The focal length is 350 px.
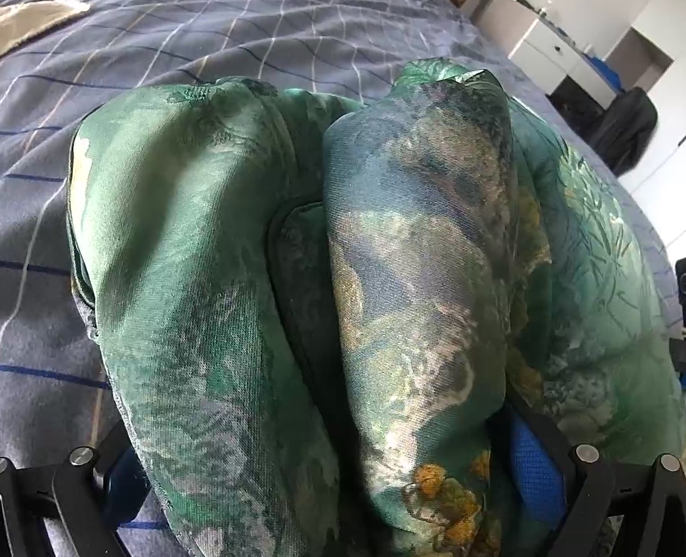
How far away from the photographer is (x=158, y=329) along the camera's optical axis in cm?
6.3

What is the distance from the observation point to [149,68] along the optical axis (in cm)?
17.9

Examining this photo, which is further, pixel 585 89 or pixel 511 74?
pixel 585 89

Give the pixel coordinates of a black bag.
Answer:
[624,131]

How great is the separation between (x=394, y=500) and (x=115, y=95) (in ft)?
0.773

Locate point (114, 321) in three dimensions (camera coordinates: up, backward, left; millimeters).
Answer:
(-9, -64, 50)

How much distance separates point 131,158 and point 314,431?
7.6cm

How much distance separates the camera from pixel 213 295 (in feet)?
0.222

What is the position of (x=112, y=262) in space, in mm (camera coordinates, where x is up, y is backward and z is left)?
(4, -64, 50)

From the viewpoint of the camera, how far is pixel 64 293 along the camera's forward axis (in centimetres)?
10.5

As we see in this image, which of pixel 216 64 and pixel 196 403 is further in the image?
pixel 216 64

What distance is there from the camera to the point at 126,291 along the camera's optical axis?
6.5cm

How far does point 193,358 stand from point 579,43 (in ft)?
9.207

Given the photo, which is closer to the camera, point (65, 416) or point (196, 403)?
point (196, 403)

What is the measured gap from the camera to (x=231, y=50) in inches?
8.59

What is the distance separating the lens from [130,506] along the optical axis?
0.210 ft

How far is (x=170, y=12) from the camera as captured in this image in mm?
248
